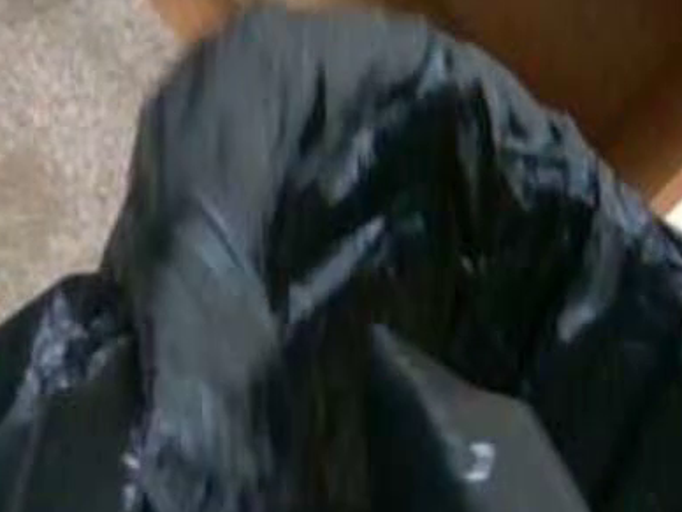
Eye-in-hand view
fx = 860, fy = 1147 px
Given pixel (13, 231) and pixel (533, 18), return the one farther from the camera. Of pixel (13, 231) and pixel (533, 18), the more distant from the viewpoint is pixel (533, 18).
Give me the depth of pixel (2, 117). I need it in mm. The range from the camera to pixel (2, 117) is 510 millimetres.
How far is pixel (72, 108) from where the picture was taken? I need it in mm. The distance between the lens and pixel (72, 108) is 557 millimetres.
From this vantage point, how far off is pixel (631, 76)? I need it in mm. The scene depth at pixel (631, 76) is 892 millimetres.
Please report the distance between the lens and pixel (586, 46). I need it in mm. Pixel (586, 46) sits 896 millimetres from the camera.
